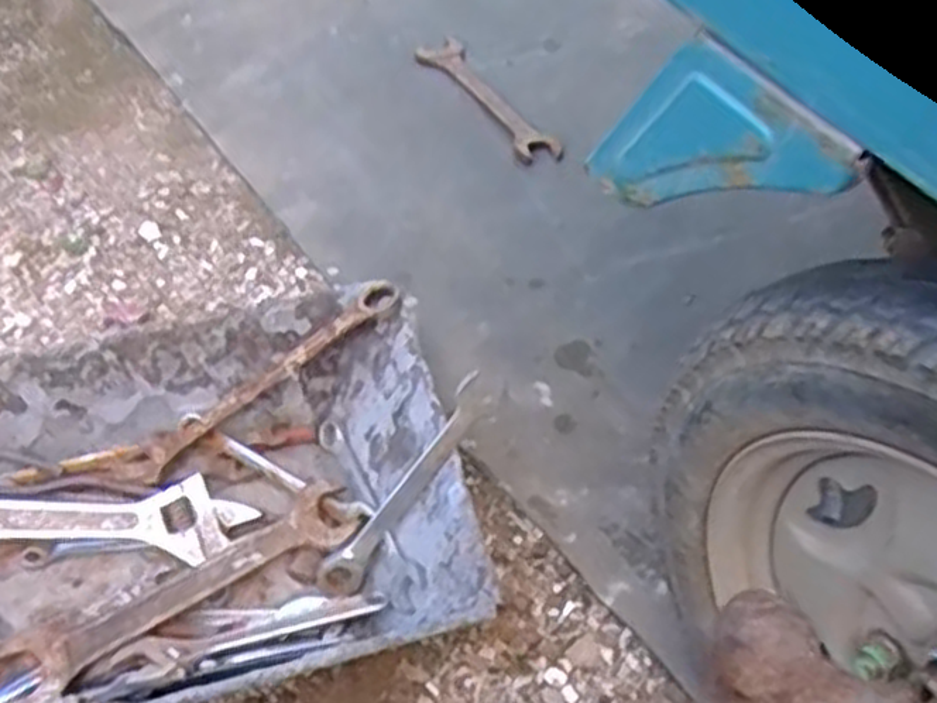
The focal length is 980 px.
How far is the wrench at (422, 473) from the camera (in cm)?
73.3
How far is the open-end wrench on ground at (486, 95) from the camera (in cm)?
112.7
